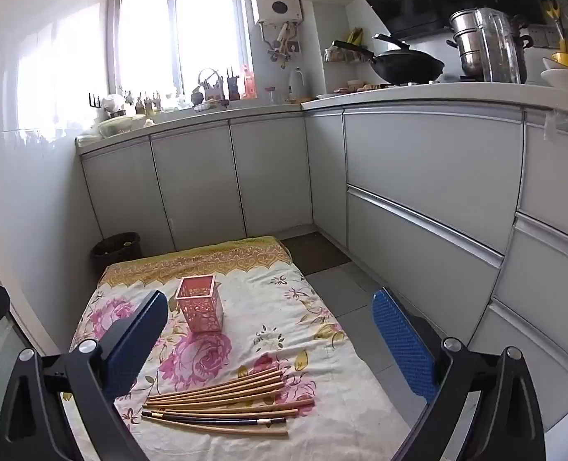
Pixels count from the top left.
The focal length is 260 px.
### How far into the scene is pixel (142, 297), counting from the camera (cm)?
Estimated at 60.1 centimeters.

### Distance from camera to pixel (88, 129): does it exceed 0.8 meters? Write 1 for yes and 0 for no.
1

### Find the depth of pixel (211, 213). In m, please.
Close to 1.303 meters.

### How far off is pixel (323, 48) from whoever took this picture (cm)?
The depth is 135.6 centimeters.

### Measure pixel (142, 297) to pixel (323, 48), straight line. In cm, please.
About 170.2 centimeters.

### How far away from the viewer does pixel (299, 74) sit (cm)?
Roughly 153.9 centimeters.

